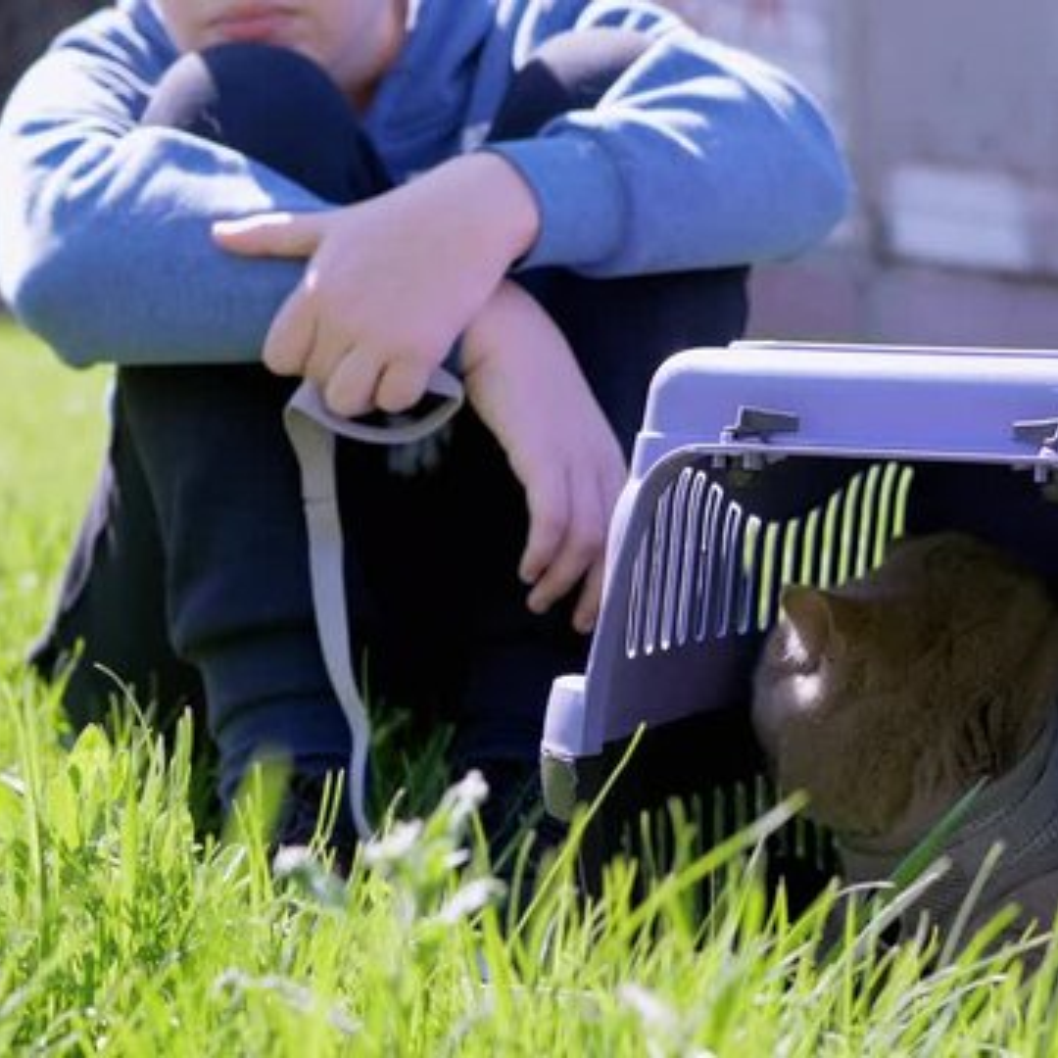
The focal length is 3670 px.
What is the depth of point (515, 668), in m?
2.248
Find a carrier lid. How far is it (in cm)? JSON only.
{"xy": [1035, 395], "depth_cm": 183.0}
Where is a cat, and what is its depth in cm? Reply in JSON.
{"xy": [953, 724], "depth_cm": 203.0}
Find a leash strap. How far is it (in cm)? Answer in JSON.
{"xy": [324, 545], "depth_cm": 215.4}
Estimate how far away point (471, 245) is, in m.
2.133
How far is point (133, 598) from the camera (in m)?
2.318
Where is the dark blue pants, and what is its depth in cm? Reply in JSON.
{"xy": [407, 536], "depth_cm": 229.7}
